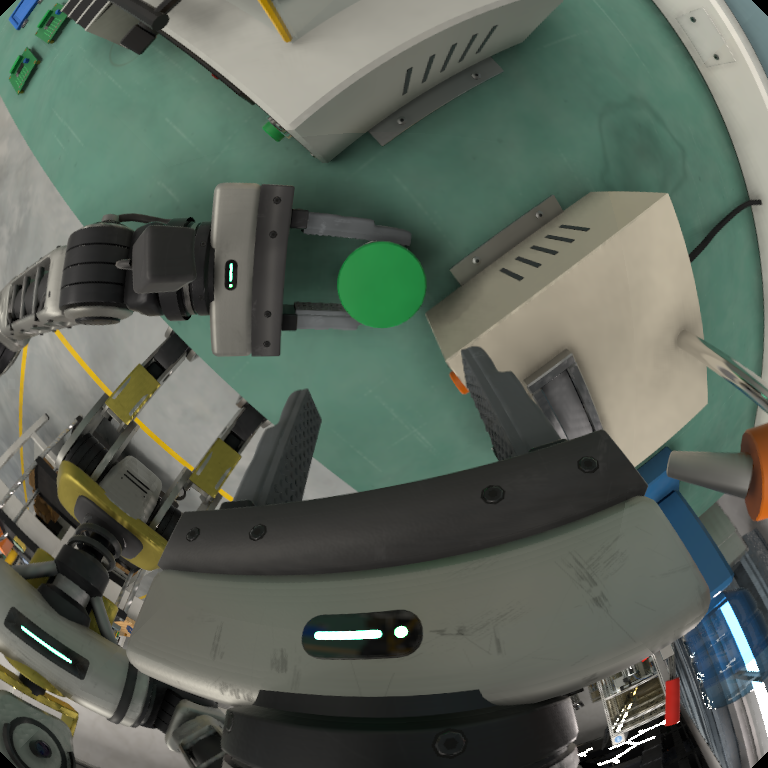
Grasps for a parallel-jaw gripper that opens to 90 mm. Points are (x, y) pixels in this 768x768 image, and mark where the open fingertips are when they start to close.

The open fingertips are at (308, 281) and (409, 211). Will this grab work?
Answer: No

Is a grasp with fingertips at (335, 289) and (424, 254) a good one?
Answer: Yes

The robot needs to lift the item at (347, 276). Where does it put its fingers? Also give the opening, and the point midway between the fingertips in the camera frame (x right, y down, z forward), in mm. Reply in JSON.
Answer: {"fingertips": [[329, 280], [436, 277]], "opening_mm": 77, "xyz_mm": [-1, -75, 218]}

